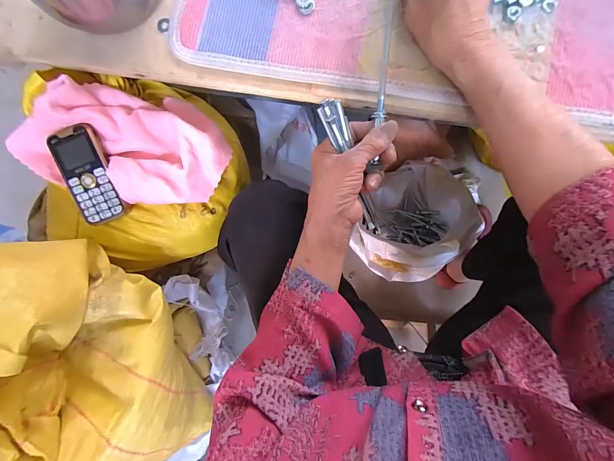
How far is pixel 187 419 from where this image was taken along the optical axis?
1.363 ft

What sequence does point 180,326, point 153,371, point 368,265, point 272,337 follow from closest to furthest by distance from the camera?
point 272,337 → point 153,371 → point 180,326 → point 368,265

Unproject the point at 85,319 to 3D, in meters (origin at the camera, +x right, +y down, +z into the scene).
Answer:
(-0.275, 0.110, 0.342)

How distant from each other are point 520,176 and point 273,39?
0.968 feet

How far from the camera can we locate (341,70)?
305 mm

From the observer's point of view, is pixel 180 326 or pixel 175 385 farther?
pixel 180 326

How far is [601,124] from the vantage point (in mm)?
280

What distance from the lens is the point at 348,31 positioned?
1.015 feet

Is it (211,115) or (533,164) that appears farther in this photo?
(211,115)

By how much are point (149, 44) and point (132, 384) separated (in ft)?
1.387

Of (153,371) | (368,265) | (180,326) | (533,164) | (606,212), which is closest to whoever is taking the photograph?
(606,212)

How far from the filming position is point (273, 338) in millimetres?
300

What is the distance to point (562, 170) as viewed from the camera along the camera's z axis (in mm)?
225

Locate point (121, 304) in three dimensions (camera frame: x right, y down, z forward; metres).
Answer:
(-0.235, 0.094, 0.349)

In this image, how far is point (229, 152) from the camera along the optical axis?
1.276ft

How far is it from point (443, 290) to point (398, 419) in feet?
1.847

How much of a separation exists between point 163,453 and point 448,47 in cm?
60.7

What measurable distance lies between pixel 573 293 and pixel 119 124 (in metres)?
0.526

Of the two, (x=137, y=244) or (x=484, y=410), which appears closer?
(x=484, y=410)

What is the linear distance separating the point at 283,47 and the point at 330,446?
1.341 feet

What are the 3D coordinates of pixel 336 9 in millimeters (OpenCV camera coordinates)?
(33, -252, 314)

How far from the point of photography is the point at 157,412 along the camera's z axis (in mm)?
364

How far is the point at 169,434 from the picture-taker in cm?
38.7
